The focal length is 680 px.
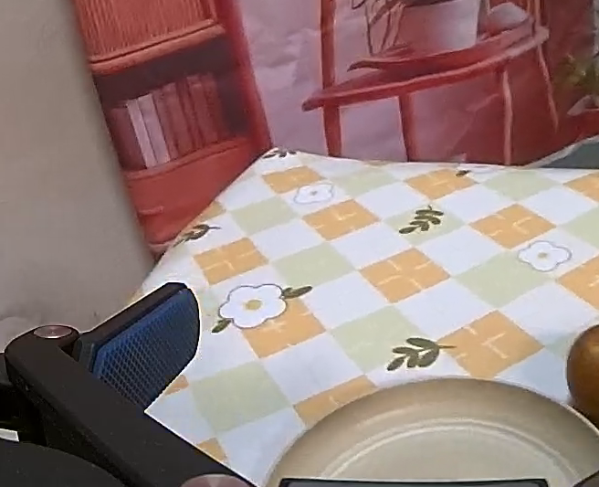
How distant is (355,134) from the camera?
105.8cm

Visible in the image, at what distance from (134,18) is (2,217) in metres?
0.558

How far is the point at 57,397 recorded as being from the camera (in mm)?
86

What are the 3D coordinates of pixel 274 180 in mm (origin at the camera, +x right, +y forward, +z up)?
(-27, 739, 67)

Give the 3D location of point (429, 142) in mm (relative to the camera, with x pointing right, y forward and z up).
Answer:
(214, 1109, 167)

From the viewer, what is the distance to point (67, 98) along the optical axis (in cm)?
114.8

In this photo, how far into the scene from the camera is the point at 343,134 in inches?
41.39

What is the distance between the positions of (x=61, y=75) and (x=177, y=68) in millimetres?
347

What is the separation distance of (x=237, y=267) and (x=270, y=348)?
0.385 feet

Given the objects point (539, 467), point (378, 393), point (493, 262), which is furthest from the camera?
point (493, 262)

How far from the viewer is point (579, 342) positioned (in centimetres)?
37.9

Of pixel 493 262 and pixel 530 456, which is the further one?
pixel 493 262

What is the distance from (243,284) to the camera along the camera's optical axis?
0.587 meters

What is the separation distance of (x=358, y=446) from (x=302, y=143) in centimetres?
67.6

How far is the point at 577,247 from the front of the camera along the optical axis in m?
0.539

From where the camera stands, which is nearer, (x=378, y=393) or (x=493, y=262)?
(x=378, y=393)

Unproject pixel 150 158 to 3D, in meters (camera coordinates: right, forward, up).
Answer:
(-0.210, 0.938, 0.113)

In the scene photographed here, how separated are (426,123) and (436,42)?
5.36 inches

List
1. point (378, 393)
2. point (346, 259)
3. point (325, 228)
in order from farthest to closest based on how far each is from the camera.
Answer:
point (325, 228), point (346, 259), point (378, 393)

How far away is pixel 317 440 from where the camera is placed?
40.2 cm

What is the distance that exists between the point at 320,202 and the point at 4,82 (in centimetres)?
72.1

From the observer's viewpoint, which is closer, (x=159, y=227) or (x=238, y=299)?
(x=238, y=299)

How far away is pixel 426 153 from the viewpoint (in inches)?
43.98
